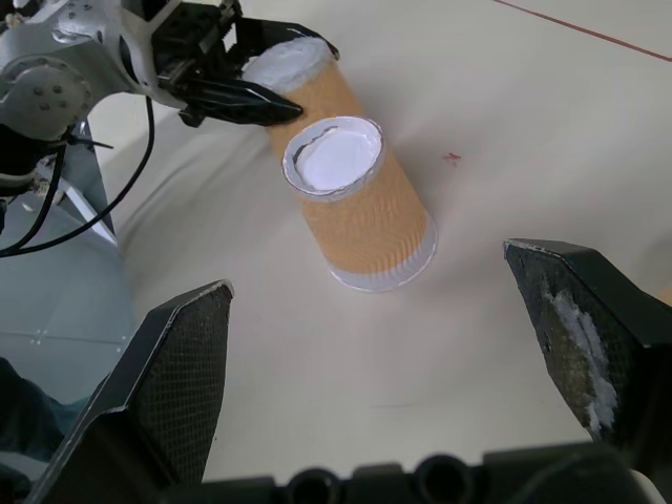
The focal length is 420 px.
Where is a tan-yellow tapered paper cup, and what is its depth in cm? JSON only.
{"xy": [372, 226], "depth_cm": 20.8}
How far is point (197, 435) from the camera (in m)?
0.074
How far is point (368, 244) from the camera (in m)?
0.215
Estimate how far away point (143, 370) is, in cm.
6.4
